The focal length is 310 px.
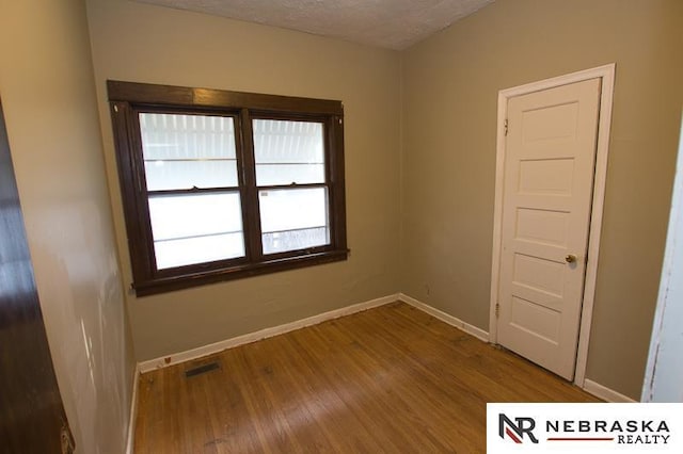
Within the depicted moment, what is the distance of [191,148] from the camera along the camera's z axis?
8.28 feet

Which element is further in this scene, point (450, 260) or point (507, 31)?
point (450, 260)

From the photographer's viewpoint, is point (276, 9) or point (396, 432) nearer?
point (396, 432)

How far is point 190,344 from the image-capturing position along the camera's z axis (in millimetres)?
2633

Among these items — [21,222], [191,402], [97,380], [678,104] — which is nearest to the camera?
[21,222]

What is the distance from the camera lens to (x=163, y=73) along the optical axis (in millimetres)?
2307

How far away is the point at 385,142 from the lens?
3.36 meters

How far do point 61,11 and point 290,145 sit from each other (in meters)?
1.76

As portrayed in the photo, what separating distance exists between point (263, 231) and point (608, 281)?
2.61 metres

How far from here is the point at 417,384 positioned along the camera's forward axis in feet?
7.39

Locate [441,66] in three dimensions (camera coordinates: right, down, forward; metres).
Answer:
(0.93, -1.49, 2.89)

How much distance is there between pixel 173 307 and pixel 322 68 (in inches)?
97.9

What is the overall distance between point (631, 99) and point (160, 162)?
3.15 meters

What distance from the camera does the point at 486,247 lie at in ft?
8.86

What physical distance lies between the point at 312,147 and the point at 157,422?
2.46 metres

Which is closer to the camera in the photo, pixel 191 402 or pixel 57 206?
pixel 57 206

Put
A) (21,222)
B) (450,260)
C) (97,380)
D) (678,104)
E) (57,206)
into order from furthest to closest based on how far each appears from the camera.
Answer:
(450,260), (678,104), (97,380), (57,206), (21,222)

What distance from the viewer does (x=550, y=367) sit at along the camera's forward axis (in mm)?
2316

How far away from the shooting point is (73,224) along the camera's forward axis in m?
1.19

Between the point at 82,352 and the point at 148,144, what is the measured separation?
1.77m

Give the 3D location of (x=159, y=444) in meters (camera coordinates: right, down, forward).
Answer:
(-1.06, 1.27, 1.81)

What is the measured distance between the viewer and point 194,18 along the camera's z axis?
2365 millimetres

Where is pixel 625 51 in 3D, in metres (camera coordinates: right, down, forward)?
(1.63, -1.00, 1.78)
